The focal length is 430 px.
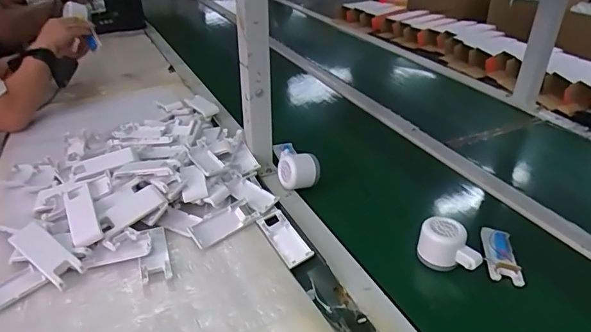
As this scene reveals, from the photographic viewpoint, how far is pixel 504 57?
4.054ft

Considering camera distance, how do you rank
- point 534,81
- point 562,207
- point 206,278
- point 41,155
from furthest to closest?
1. point 562,207
2. point 534,81
3. point 41,155
4. point 206,278

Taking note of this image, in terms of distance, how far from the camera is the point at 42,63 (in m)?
0.958

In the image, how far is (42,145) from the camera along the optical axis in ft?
2.716

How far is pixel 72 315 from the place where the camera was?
0.509m

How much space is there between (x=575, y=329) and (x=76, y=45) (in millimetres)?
1183

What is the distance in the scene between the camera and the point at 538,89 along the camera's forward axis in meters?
1.060

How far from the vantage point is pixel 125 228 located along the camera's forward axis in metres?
0.596

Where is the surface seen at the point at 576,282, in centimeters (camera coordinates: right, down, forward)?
(46.1, 19.1, 71.3)

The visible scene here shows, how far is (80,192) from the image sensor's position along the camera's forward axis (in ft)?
2.054

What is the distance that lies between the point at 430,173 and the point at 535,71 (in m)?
0.342

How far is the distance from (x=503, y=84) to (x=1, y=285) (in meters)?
1.191

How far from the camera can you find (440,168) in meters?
1.104

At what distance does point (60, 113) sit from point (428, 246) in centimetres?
85.7

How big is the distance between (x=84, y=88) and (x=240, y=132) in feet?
1.665

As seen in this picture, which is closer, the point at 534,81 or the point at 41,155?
the point at 41,155

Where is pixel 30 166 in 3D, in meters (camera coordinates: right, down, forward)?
(-0.460, 0.002, 0.754)

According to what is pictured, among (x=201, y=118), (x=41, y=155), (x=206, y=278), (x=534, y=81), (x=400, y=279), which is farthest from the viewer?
(x=400, y=279)

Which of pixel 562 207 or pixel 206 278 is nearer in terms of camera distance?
pixel 206 278

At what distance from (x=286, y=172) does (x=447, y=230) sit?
0.270m

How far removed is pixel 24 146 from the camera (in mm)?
840

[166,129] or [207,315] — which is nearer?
[207,315]

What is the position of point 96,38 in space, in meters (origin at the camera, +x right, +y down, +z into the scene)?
(-0.483, -0.309, 1.053)
